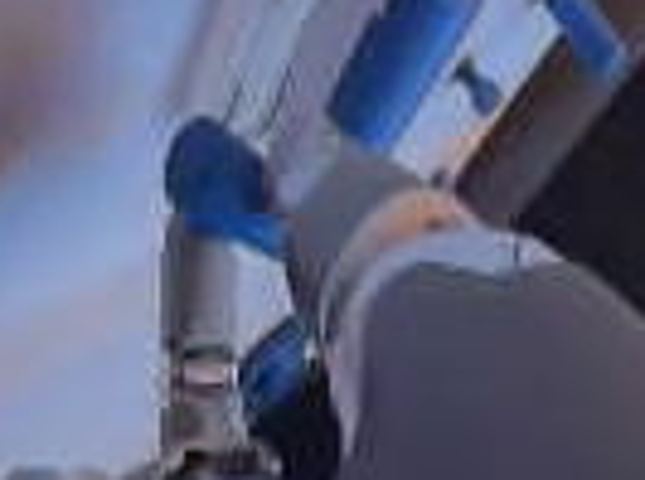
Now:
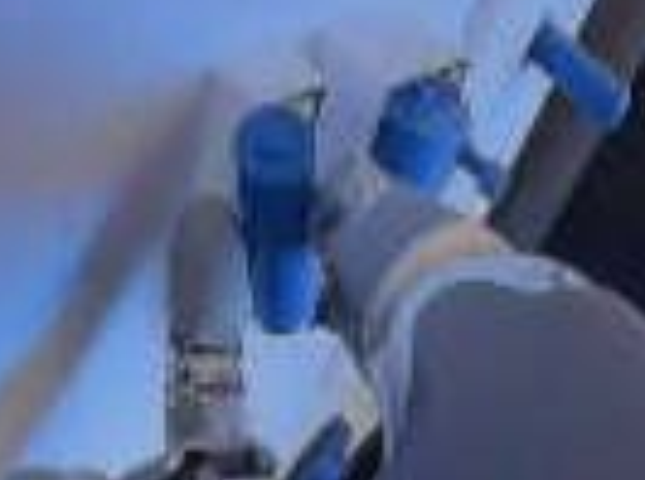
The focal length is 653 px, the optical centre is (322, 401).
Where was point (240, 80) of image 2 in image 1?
out of view
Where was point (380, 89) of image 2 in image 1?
out of view
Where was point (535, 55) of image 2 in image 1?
out of view
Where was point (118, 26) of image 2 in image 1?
out of view
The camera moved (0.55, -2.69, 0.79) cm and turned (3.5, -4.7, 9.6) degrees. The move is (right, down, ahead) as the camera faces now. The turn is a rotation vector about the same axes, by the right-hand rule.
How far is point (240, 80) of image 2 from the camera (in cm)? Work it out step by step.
Match in image 1: out of view, so can't triangulate
Estimated depth: about 11.9 cm
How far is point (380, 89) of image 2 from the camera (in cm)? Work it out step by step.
Match in image 1: out of view, so can't triangulate
Estimated depth: about 13.7 cm
